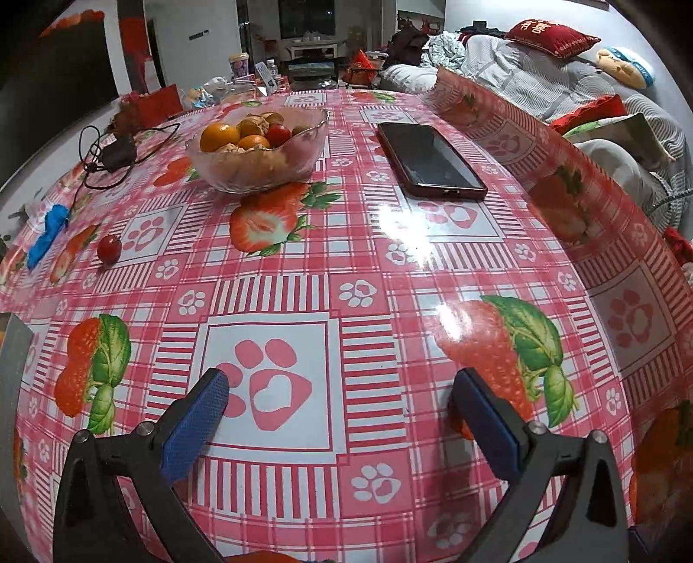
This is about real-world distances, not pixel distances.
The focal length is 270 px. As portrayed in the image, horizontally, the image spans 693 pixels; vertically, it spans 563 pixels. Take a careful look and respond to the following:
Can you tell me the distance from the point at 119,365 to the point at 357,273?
0.152 m

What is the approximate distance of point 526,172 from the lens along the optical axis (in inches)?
8.21

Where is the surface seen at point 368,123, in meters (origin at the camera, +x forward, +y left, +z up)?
(0.299, -0.039, 0.229)

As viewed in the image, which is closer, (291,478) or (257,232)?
(291,478)

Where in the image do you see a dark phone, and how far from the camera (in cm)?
(429, 158), 21.5 cm

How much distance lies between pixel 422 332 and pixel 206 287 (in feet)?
0.401

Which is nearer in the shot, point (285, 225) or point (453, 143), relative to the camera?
point (285, 225)

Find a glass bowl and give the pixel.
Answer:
(260, 166)

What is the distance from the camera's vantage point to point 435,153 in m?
0.222

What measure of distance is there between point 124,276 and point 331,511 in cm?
20.0

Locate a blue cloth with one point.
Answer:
[47,236]

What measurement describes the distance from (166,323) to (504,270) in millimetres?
208

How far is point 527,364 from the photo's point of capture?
111 mm

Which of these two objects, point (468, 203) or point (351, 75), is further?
point (351, 75)

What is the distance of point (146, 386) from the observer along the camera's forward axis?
0.107 metres

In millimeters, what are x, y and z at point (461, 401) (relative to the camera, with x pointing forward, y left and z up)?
(96, -51, -44)

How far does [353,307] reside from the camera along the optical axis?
5.29 inches

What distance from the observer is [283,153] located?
169mm

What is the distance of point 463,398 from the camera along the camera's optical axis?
0.312 ft

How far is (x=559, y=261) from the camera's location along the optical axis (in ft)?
0.497
